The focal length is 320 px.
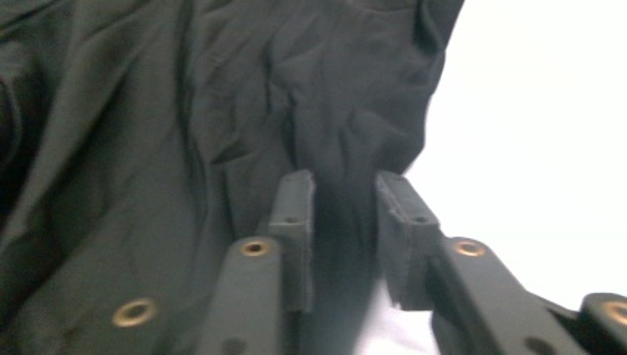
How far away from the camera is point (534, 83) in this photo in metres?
0.15

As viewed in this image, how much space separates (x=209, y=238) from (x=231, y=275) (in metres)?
0.07

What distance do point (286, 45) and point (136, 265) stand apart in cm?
11.4

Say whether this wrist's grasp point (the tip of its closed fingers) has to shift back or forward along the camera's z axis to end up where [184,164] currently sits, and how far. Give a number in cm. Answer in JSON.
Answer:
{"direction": "forward", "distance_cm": 2.6}

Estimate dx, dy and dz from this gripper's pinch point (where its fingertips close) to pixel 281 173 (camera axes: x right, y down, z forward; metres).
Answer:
(-0.021, -0.008, 0.016)

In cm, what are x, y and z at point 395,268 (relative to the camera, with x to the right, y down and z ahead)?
(2.0, 2.3, 7.9)

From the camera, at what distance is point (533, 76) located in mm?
148

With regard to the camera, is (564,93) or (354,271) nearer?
(354,271)

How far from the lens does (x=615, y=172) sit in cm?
12.2

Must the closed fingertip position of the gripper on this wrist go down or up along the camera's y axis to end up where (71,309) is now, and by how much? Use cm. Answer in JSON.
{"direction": "down", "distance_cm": 4.0}

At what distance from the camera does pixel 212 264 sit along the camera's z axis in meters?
0.12

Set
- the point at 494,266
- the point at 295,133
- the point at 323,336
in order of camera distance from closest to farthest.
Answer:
1. the point at 494,266
2. the point at 323,336
3. the point at 295,133

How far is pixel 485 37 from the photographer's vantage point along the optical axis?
156 millimetres

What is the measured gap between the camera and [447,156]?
128 mm

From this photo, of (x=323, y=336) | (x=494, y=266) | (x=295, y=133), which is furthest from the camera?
(x=295, y=133)

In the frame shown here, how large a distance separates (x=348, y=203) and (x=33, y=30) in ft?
0.63

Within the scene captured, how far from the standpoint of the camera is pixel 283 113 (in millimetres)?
137

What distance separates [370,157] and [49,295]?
0.13 meters

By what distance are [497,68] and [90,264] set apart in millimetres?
195

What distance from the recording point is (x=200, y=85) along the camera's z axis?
14.4 centimetres

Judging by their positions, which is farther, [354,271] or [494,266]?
[354,271]

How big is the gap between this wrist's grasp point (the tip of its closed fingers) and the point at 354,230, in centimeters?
1.3

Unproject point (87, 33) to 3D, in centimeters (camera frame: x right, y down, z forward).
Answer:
(-11.3, -7.2, 15.9)

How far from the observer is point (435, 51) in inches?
5.75

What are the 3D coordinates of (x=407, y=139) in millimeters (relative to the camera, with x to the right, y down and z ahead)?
(37, -14, 124)

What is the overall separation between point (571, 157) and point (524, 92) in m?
0.04

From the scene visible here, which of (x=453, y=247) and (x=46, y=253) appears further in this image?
(x=46, y=253)
